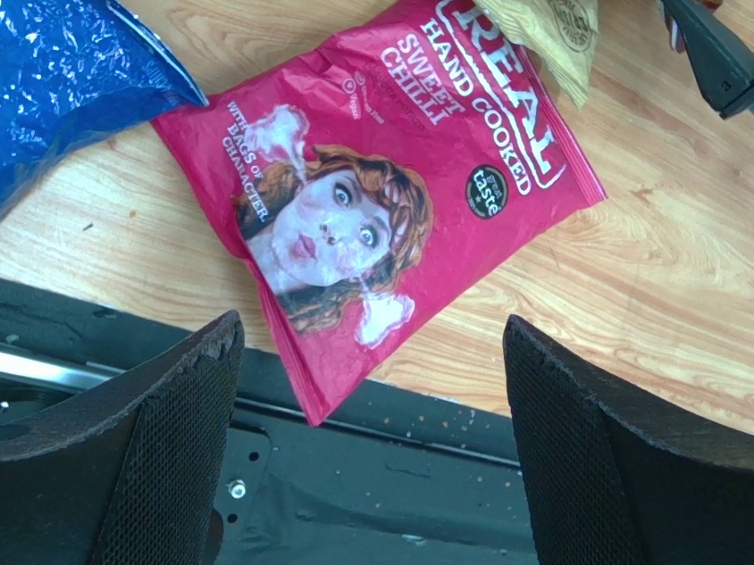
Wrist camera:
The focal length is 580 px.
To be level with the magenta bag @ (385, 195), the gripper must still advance 15.2 cm.
